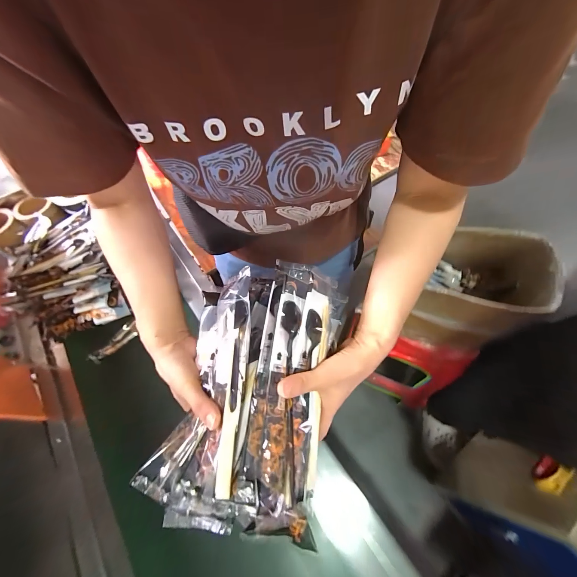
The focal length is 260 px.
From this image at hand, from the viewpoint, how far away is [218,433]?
0.260m

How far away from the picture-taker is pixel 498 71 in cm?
15.8

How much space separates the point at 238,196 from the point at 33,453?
639 mm

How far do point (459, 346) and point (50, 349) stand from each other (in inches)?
39.46

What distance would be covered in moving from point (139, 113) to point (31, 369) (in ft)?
2.326

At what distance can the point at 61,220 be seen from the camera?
68.5 centimetres

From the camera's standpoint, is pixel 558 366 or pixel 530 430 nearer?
pixel 558 366

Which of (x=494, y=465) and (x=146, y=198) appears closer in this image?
(x=146, y=198)

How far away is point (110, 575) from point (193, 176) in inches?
25.48

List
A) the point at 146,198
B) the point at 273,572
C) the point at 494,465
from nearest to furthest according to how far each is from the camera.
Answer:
the point at 146,198 → the point at 273,572 → the point at 494,465

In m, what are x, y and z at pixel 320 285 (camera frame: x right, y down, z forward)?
(0.040, -0.005, 0.319)

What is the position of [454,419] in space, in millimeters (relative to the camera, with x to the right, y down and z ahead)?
(545, 428, 844)

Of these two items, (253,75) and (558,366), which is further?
(558,366)

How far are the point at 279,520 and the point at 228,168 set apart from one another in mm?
334

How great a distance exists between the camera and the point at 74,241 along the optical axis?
64.0 centimetres

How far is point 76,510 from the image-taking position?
0.469 meters

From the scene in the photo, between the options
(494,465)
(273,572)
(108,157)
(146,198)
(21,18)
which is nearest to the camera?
(21,18)

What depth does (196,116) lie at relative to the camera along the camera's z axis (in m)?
0.189

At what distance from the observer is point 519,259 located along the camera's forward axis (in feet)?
1.997

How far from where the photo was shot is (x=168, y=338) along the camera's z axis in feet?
1.050

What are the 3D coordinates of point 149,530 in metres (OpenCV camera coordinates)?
(-0.258, 0.449, 0.476)

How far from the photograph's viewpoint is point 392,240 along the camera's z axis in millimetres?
311

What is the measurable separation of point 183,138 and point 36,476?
65.5cm
